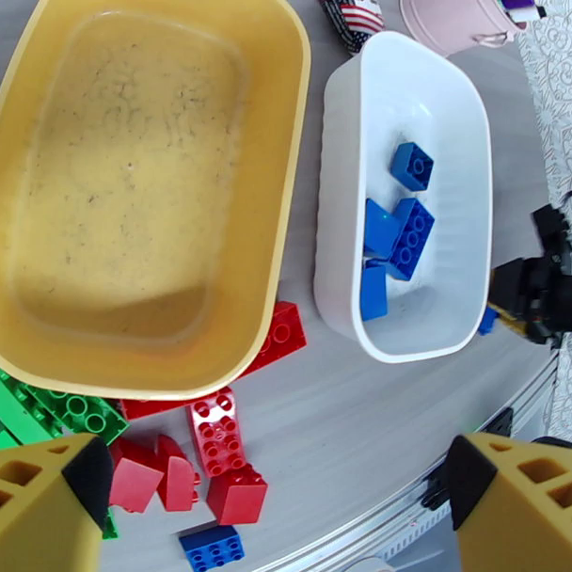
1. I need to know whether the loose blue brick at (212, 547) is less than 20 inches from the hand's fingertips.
yes
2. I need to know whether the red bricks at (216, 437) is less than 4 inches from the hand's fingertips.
no
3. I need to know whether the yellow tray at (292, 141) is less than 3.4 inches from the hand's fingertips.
no
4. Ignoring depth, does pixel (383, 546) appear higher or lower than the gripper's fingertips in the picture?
lower
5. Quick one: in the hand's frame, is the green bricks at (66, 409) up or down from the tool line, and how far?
down by 3.2 inches
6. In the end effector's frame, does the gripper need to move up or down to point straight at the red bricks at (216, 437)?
down
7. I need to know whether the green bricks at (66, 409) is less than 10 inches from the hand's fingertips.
yes
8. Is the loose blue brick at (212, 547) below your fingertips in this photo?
yes
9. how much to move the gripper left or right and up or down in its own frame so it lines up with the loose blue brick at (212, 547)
left by 1.8 inches, then down by 8.8 inches
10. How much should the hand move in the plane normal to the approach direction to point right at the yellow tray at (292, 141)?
right by 0.5 inches, then up by 2.1 inches
